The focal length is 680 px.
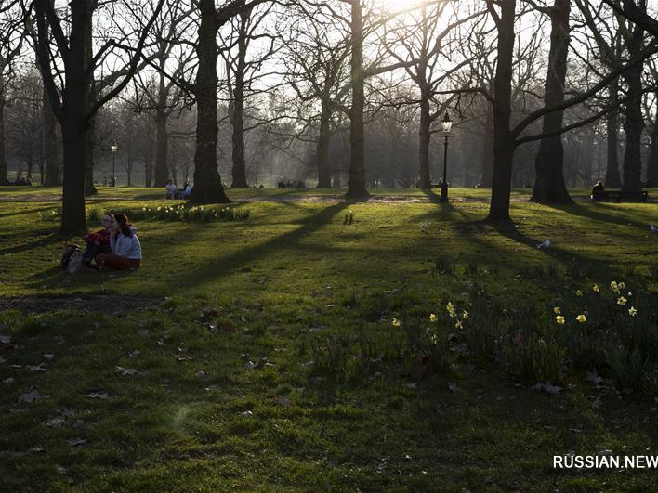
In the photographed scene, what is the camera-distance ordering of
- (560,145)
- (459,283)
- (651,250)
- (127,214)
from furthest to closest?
(560,145), (127,214), (651,250), (459,283)

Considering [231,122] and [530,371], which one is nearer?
[530,371]

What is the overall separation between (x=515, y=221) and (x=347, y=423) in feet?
53.3

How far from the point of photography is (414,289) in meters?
10.7

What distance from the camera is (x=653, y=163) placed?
49.2 metres

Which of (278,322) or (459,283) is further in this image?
(459,283)

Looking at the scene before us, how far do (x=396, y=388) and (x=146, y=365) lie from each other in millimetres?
2579

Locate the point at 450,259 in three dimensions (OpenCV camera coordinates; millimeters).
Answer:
(2306, 248, 13097)

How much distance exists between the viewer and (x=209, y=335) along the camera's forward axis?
8.11 meters

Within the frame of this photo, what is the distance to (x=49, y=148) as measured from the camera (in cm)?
4912

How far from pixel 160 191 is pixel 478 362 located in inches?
1376

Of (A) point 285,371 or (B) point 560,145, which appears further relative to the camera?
(B) point 560,145

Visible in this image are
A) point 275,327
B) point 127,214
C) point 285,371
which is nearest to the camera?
point 285,371

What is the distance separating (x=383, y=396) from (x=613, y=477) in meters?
2.12

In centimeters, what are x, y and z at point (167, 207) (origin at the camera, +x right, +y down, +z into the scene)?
(-535, -129, 2250)

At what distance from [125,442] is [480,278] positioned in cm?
770

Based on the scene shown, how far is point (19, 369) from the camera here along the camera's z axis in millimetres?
6678

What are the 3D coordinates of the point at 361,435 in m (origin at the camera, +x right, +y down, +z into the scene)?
(0.26, 1.48, 5.35)

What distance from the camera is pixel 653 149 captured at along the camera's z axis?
49139 mm

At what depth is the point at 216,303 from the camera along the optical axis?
32.3 feet

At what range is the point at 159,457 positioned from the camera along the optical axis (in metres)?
4.90

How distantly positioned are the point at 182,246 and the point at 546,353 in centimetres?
1085

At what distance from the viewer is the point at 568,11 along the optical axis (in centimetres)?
2322
